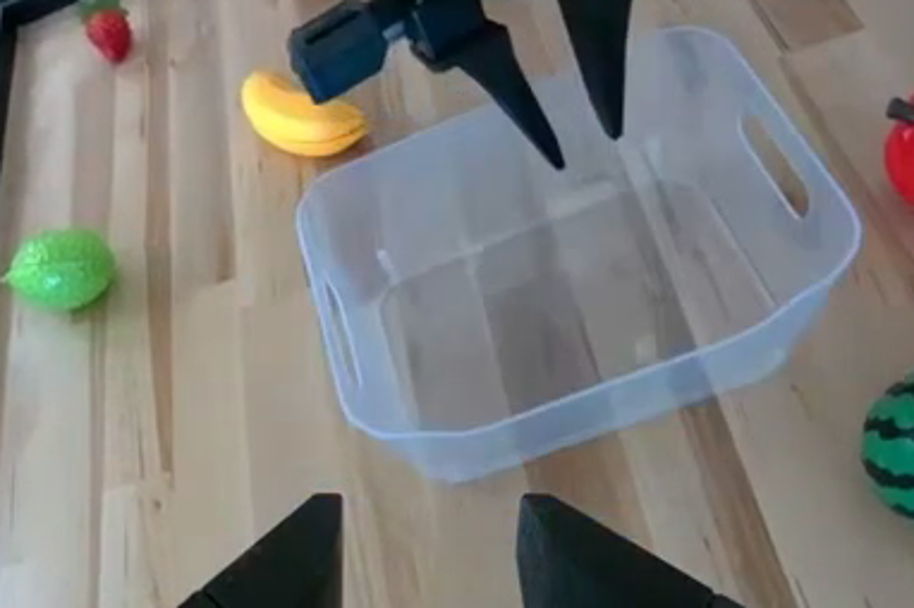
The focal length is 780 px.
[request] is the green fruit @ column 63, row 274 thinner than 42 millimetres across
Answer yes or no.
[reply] no
